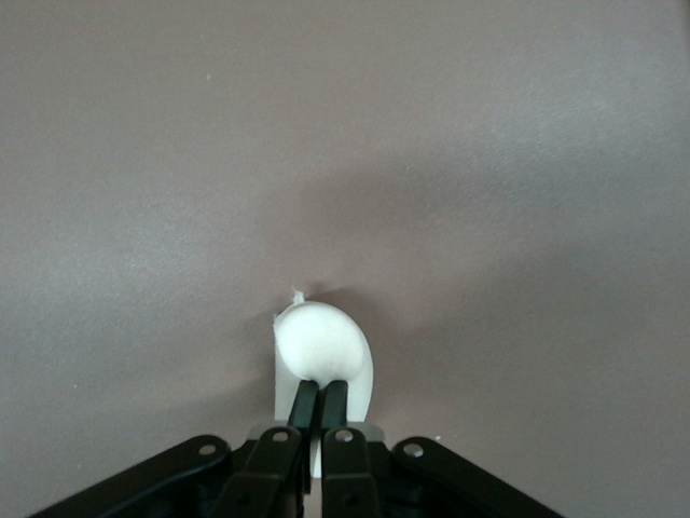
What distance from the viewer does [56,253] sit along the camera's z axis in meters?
0.18

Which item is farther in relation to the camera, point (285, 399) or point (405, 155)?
point (405, 155)

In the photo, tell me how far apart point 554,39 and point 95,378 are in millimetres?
249

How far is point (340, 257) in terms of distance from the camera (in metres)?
0.18

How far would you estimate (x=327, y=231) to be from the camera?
0.597 ft

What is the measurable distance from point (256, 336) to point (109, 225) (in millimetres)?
78

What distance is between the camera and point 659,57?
18.3 cm

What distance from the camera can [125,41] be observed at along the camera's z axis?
0.17m

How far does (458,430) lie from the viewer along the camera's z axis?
0.631 feet

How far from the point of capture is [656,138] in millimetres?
186

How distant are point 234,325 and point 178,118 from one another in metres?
0.09

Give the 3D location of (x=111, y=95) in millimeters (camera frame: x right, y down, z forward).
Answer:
(-99, -70, 173)

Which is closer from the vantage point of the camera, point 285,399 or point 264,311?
point 285,399

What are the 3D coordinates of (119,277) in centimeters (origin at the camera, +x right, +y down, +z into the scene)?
(-9.9, 0.6, 17.9)

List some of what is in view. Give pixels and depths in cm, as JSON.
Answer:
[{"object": "bun", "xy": [320, 348], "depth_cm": 15.6}]

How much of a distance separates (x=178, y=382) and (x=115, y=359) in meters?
0.03

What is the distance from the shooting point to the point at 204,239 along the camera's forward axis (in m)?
0.18
